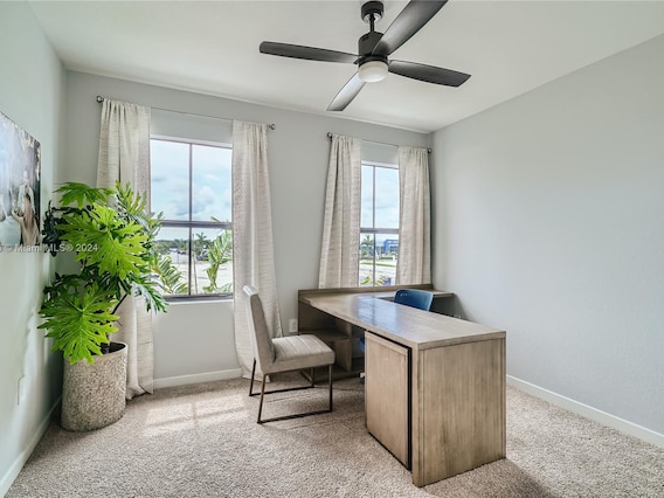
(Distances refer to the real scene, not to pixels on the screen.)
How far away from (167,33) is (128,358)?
2397mm

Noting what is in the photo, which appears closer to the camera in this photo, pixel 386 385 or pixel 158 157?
pixel 386 385

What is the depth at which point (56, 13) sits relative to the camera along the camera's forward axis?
1992 mm

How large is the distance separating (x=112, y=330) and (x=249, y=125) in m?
2.09

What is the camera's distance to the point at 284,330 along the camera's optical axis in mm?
3402

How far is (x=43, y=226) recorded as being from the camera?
6.94ft

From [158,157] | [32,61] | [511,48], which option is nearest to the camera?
[32,61]

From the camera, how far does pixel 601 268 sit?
8.43 ft

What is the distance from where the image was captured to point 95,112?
8.85ft

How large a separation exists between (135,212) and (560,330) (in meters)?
3.46

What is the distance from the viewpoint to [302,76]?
9.09ft

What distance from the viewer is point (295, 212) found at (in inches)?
136

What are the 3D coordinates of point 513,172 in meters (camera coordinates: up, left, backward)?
(0.71, -1.68, -3.22)

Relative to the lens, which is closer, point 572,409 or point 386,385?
point 386,385

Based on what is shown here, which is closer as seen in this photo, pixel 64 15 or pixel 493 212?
pixel 64 15

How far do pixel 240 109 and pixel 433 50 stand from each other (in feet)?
5.83

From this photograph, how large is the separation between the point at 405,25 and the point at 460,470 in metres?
2.29

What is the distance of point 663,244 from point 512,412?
1.53m

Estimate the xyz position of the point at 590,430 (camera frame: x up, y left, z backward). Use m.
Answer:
(-1.25, -1.78, -2.41)

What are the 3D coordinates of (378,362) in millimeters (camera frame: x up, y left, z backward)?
(-705, -282, -2118)

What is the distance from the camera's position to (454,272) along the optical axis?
3.88m

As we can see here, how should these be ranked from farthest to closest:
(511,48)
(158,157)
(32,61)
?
1. (158,157)
2. (511,48)
3. (32,61)

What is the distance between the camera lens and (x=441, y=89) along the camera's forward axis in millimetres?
3001
